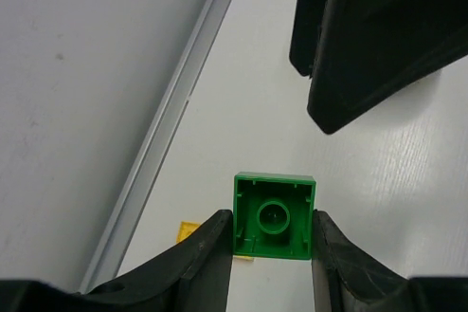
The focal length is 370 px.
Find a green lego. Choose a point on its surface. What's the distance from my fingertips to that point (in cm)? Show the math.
Where the fingertips would meet: at (270, 220), depth ≈ 14.9 cm
Green lego: at (273, 203), depth ≈ 14.0 cm
Ahead = object depth - fingertip depth = 14.0 - 14.9 = -0.9 cm
Right of the fingertips ≈ 0.2 cm
Down from the fingertips ≈ -0.7 cm
Distance = sqrt(ahead^2 + right^2 + down^2) = sqrt((-0.9)^2 + 0.2^2 + (-0.7)^2) = 1.2 cm
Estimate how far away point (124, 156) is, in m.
0.511
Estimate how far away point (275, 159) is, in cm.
45.5
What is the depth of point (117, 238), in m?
0.482
